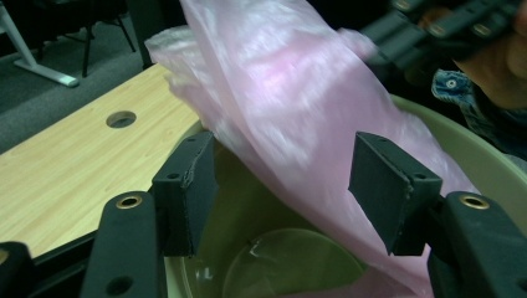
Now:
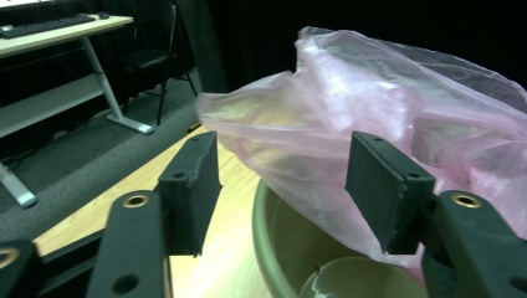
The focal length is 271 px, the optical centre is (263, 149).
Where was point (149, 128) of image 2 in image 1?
[73, 80]
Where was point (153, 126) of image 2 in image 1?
[78, 77]
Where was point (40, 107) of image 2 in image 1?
out of view
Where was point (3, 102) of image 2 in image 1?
out of view
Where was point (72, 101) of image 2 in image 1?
out of view
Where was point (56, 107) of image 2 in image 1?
out of view
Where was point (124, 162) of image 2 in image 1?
[42, 118]
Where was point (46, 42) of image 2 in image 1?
out of view
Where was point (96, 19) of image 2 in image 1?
out of view
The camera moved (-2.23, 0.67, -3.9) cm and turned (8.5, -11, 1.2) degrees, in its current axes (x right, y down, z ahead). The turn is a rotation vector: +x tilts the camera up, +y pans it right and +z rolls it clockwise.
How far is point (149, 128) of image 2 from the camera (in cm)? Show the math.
In image 1: (73, 80)
Lens distortion: small
Without the rotation = (73, 80) rotated by (-8.5, 11, -1.2) degrees = (145, 129)
Disparity in x = 145 − 149 = -4 px, too small to triangulate
Depth by eye ≈ 185.1 cm
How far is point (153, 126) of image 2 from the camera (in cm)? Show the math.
In image 1: (78, 77)
Lens distortion: small
Without the rotation = (78, 77) rotated by (-8.5, 11, -1.2) degrees = (149, 127)
Disparity in x = 149 − 153 = -4 px, too small to triangulate
Depth by eye ≈ 192.9 cm
